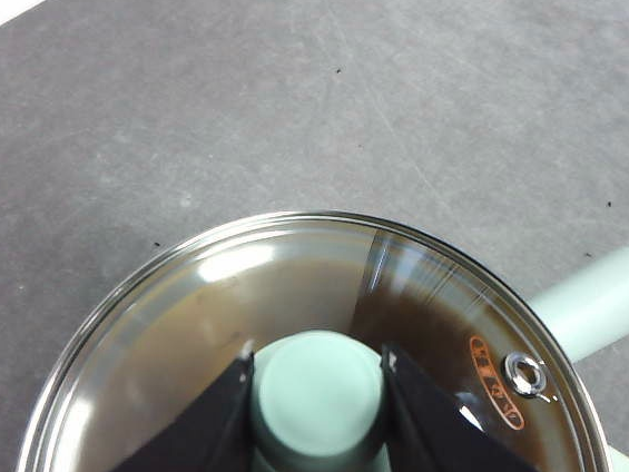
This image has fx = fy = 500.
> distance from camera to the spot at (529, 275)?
Roughly 339 mm.
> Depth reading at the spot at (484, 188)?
Roughly 380 mm.
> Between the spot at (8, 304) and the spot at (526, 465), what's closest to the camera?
The spot at (526, 465).
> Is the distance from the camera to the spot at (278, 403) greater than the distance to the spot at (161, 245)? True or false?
False.
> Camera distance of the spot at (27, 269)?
Roughly 331 mm.
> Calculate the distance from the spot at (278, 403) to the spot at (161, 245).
Roughly 260 mm.
